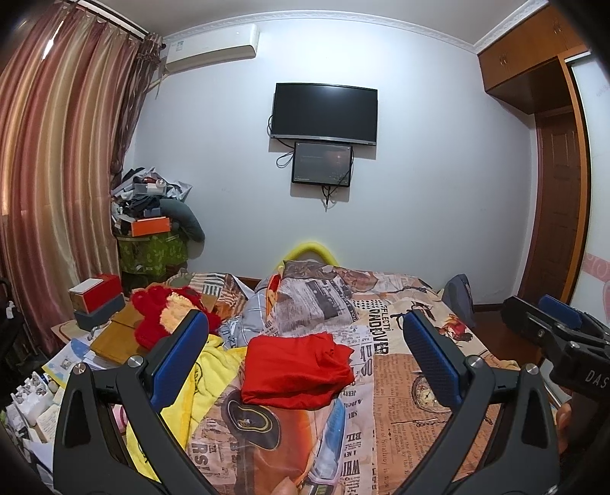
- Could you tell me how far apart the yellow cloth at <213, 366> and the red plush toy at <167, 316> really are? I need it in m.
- I get 0.23 metres.
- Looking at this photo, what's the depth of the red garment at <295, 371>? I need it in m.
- That's 0.44 metres.
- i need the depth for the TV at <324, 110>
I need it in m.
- 1.42 metres, roughly.
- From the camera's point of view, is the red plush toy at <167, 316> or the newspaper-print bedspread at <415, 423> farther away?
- It's the red plush toy.
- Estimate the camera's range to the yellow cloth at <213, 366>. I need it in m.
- Somewhere near 0.45 metres.
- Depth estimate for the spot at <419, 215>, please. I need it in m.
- That's 1.61 metres.
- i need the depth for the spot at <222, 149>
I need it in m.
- The camera is 1.59 metres from the spot at <222, 149>.
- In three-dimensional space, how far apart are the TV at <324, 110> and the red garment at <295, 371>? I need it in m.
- That's roughly 1.54 metres.
